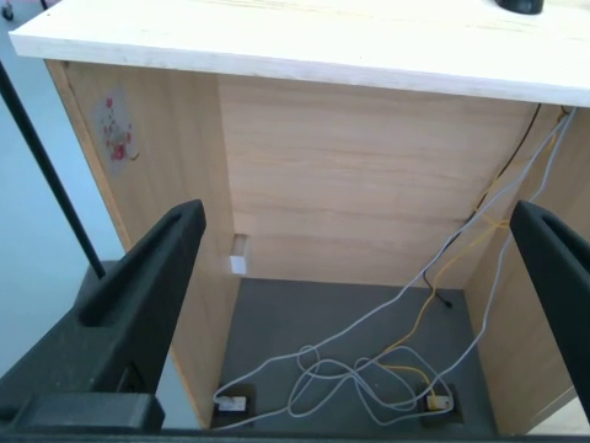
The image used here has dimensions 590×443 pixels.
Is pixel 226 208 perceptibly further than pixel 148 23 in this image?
Yes

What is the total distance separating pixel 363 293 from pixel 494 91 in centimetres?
100.5

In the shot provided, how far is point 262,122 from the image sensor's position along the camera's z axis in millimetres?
920

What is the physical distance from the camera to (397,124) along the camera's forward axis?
0.90 m

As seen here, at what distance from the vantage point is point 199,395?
908mm

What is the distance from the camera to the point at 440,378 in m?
1.10

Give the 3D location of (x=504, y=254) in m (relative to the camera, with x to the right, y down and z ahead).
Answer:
(0.548, 0.086, 1.045)

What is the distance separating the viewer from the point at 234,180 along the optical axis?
1.04m

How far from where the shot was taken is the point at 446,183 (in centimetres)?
99.6

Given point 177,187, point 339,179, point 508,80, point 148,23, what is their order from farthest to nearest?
point 339,179 → point 177,187 → point 148,23 → point 508,80

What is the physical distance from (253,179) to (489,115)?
1.822 feet

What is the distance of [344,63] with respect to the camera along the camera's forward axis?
0.32 meters

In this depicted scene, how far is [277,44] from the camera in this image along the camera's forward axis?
337 mm

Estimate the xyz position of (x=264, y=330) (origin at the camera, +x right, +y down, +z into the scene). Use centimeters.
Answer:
(-8.3, 31.2, 119.6)

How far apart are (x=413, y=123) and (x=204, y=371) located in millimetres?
707

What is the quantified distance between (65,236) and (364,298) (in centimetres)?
98.3

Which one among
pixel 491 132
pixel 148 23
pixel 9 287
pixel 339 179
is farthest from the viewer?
pixel 9 287

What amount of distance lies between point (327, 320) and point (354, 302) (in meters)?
0.10

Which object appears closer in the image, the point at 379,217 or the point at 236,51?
the point at 236,51

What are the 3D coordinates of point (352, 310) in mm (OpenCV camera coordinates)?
(173, 269, 1233)

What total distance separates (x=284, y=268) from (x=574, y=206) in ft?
2.56

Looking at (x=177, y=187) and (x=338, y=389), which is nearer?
(x=177, y=187)

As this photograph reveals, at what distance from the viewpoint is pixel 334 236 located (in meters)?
1.16
